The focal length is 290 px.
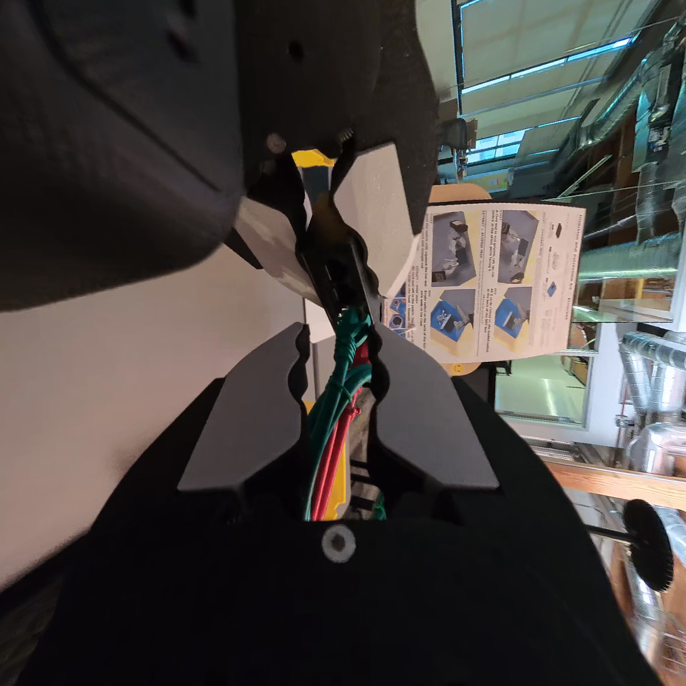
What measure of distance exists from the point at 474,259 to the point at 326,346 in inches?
14.27

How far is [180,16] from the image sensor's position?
3.5cm

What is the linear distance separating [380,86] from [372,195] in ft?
0.105

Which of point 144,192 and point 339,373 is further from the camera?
point 339,373

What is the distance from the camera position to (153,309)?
1.025ft

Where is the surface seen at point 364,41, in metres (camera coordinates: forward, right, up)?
(0.070, 0.005, 0.074)

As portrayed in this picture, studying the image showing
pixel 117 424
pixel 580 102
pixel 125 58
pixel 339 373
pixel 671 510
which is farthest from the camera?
pixel 580 102

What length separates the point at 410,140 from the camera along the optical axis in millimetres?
93

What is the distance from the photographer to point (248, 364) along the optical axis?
101 mm

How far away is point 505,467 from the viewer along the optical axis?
6.7 cm

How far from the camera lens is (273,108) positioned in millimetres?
82

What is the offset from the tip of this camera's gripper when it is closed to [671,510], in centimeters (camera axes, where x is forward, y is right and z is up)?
(245.8, 297.6, -151.8)

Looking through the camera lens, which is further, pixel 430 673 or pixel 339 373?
pixel 339 373

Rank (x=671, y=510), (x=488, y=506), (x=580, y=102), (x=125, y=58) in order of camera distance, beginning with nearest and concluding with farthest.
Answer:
(x=125, y=58) → (x=488, y=506) → (x=671, y=510) → (x=580, y=102)

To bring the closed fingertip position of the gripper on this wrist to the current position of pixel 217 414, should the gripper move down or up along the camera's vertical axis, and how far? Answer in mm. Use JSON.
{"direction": "down", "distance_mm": 27}

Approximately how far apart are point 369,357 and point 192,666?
0.097m

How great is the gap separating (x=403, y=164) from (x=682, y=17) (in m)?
4.837

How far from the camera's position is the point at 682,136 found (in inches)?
99.35

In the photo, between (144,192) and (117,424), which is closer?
(144,192)

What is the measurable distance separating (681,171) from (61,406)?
4324mm

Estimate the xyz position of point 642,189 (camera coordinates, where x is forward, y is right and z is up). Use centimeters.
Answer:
(325.3, 339.0, 173.9)

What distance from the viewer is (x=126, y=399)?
29.2 centimetres

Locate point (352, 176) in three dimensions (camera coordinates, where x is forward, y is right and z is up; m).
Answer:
(0.102, 0.003, 0.059)

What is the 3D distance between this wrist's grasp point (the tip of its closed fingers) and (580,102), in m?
7.372

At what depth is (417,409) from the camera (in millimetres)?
83

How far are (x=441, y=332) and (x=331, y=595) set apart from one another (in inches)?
21.03

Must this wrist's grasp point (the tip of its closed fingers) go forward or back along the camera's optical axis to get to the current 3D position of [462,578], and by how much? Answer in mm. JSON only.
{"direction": "back", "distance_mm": 99}
